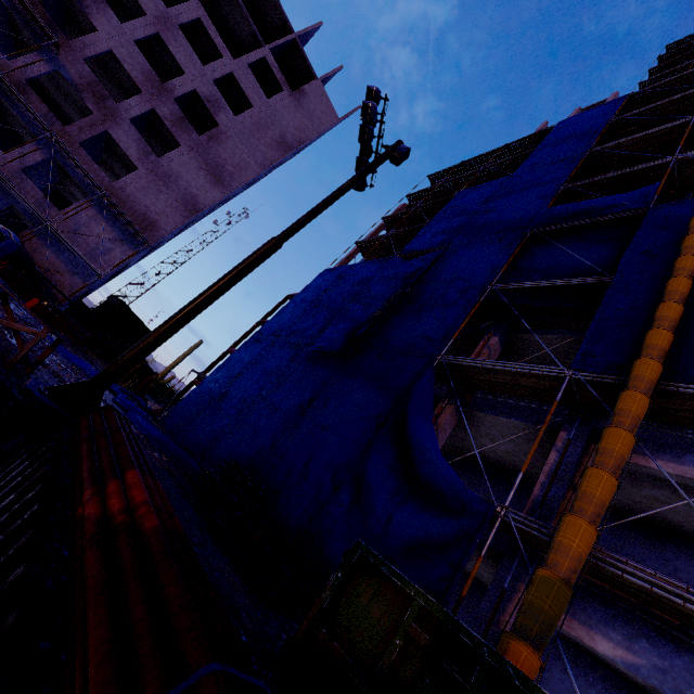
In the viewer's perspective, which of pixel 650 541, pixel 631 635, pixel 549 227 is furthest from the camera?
pixel 549 227

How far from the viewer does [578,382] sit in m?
8.80

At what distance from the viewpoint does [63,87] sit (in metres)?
25.6

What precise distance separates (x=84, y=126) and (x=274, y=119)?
1541 cm

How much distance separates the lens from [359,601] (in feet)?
13.8

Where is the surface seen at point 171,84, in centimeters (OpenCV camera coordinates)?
(-1368, -2054, 2711)

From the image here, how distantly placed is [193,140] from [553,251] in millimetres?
28477

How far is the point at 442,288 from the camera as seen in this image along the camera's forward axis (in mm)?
15188

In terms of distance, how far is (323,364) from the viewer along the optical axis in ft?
51.2

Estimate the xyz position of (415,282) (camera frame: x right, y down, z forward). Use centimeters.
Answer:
(442, -415, 2230)

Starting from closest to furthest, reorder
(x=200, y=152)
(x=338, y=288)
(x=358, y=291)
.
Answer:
1. (x=358, y=291)
2. (x=338, y=288)
3. (x=200, y=152)

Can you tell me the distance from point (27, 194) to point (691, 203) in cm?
3416

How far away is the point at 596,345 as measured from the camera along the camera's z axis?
8.82 m

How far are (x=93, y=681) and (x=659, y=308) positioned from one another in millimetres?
10822

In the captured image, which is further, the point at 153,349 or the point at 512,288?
the point at 512,288

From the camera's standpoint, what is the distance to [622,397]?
669 centimetres

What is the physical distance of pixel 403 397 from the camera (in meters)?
11.1

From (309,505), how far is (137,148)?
29255 millimetres

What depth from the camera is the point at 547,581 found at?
15.4 feet

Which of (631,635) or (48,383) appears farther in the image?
(48,383)

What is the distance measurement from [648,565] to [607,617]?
489cm

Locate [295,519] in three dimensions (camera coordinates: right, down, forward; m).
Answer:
(-1.43, 4.80, 9.62)

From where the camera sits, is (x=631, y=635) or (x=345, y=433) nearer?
(x=631, y=635)
